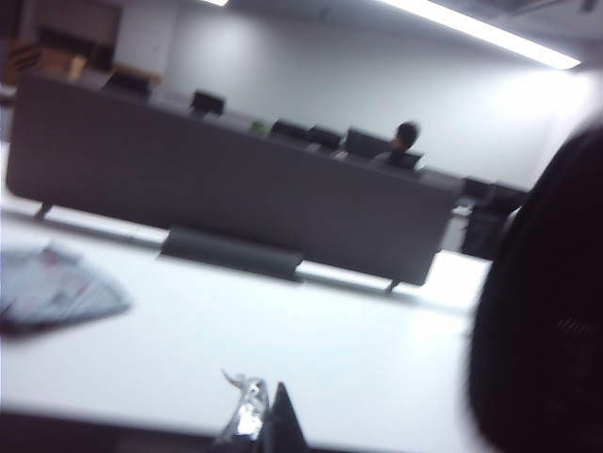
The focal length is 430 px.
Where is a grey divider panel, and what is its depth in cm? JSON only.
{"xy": [236, 198], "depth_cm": 121.2}
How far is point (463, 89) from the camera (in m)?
6.19
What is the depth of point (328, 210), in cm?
125.8
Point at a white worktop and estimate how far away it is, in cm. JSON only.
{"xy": [311, 350], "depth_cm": 83.2}
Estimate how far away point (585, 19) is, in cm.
505.6
